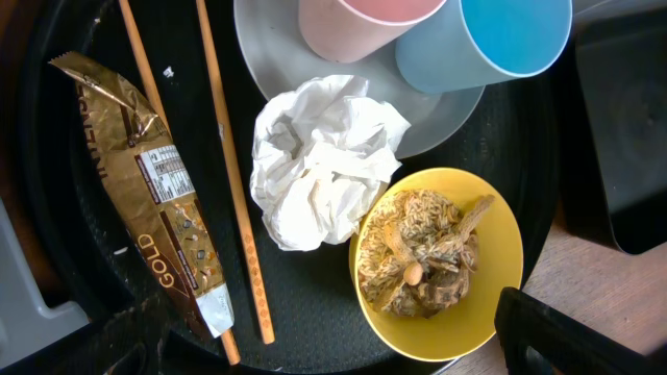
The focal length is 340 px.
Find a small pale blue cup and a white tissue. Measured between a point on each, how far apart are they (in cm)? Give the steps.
Small pale blue cup: pixel (462, 43), depth ≈ 17.1 cm
White tissue: pixel (329, 131), depth ≈ 18.4 cm
Difference across the image ≈ 8.0 cm
Depth difference = 18.4 - 17.1 = 1.3 cm
Straight-line distance = √(difference across the image² + depth difference²) = √(8.0² + 1.3²) = 8.1 cm
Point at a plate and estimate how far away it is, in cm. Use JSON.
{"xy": [283, 63], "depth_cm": 22.4}
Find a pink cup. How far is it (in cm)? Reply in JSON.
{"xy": [348, 27], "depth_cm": 16.9}
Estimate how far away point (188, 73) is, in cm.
21.2
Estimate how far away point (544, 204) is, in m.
0.273
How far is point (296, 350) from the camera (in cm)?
23.1
